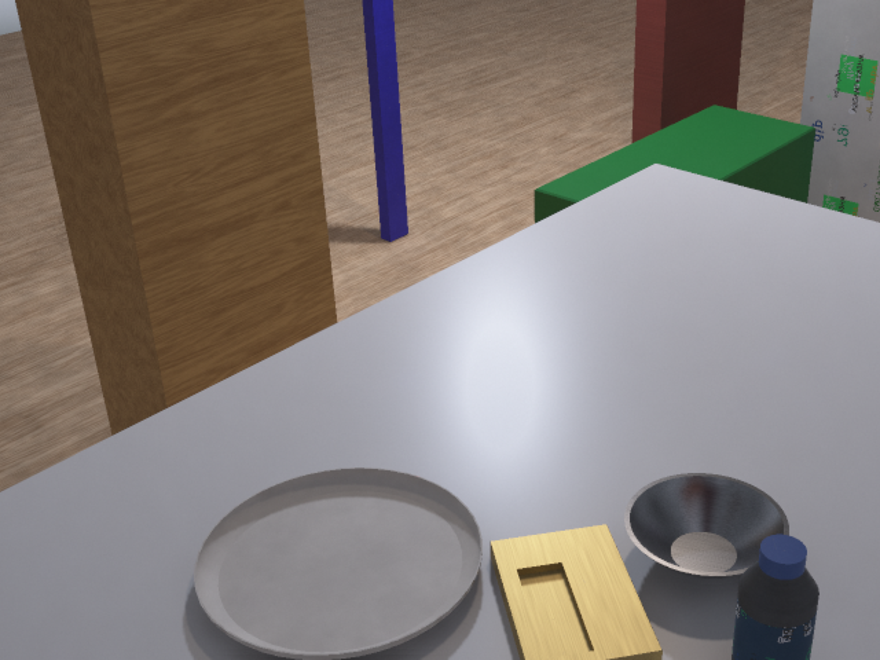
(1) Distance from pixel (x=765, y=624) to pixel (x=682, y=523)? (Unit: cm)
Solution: 18.8 cm
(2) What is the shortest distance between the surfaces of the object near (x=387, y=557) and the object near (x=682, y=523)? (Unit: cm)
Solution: 11.2 cm
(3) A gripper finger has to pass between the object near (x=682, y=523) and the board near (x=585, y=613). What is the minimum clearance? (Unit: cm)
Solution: 1.6 cm
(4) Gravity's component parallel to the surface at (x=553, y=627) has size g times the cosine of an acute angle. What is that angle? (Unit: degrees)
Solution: 90°
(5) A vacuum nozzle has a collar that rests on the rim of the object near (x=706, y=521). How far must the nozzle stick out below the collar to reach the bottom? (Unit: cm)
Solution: 3.1 cm
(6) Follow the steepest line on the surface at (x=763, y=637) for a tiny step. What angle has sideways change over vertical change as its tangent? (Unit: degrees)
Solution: 0°
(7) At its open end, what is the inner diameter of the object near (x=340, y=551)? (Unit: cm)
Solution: 21.9 cm
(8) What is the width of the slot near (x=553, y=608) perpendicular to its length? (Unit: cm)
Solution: 3.6 cm
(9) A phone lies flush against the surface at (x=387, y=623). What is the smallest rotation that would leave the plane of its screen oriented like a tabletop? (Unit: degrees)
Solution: 0°
